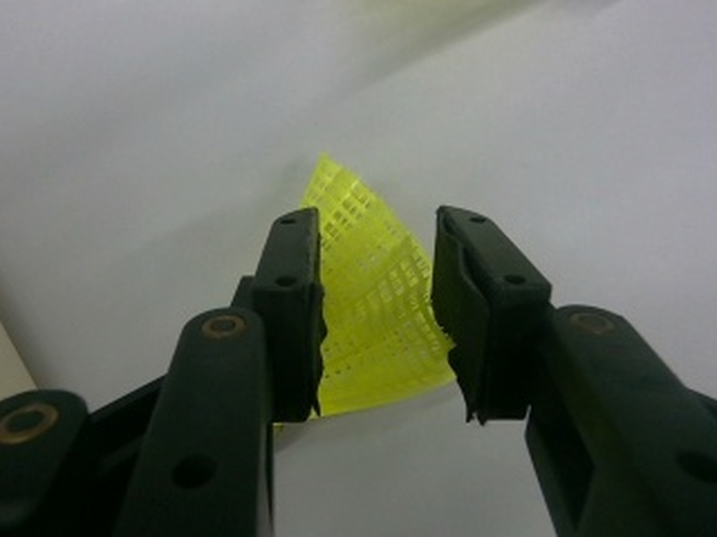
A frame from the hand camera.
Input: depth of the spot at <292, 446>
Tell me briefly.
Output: The spot at <292, 446> is at a depth of 14.6 cm.
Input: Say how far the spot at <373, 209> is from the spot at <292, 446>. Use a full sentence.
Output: The distance of the spot at <373, 209> from the spot at <292, 446> is about 7.5 cm.
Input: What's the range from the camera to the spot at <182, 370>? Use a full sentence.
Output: From where the picture was taken, the spot at <182, 370> is about 6.6 cm away.
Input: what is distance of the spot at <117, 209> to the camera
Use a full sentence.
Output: Along the camera's viewing axis, the spot at <117, 209> is 14.3 cm out.
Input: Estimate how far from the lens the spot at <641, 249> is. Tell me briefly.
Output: The camera depth at the spot at <641, 249> is 14.6 cm.
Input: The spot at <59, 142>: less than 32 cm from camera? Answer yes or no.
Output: Yes
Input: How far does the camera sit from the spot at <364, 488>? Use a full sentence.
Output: Along the camera's viewing axis, the spot at <364, 488> is 14.6 cm out.
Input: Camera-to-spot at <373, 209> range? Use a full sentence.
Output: The spot at <373, 209> appears at a camera distance of 12.8 cm.
